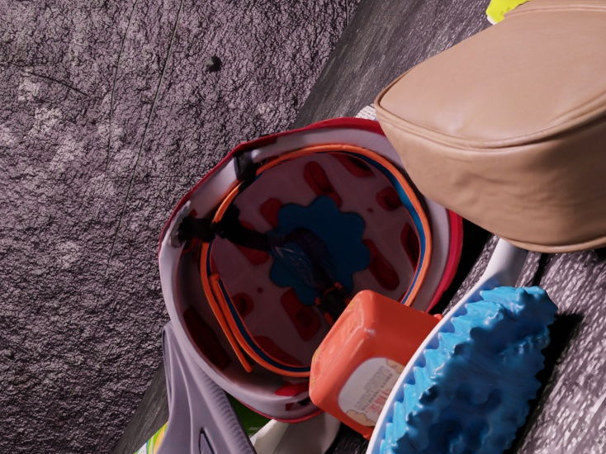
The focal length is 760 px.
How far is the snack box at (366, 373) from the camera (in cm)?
51.9
